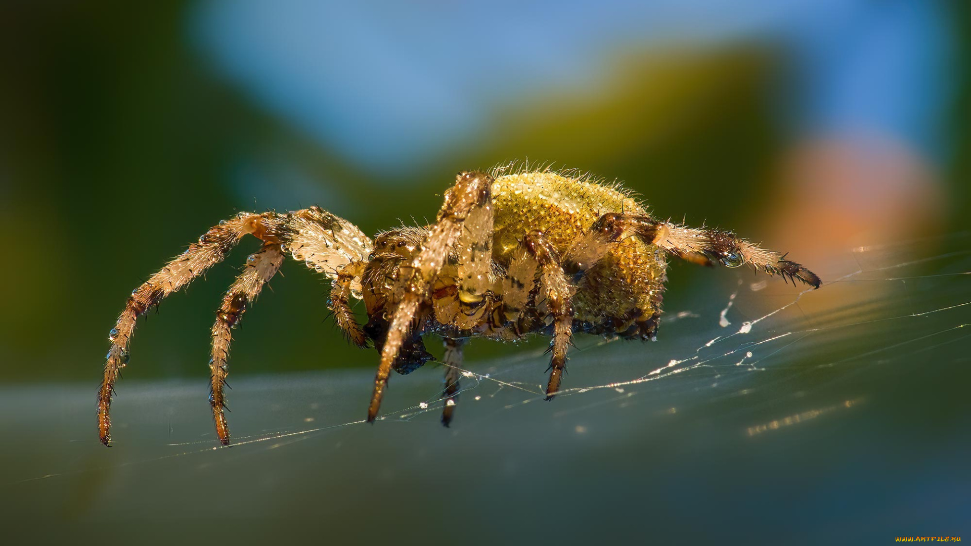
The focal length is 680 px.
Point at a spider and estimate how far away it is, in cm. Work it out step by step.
Position in the image: (456, 276)
Edge pixels: (121, 315), (815, 276)
Size in the image = √((815 − 121)² + (315 − 276)²) = 695 px
Real size ≈ 2.0 cm
Depth = focal length × real size ÷ size in the image = 680 × 2.0 ÷ 695 = 2.0 cm
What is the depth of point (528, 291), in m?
0.019
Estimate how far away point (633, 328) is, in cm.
2.1
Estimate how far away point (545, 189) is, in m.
0.021
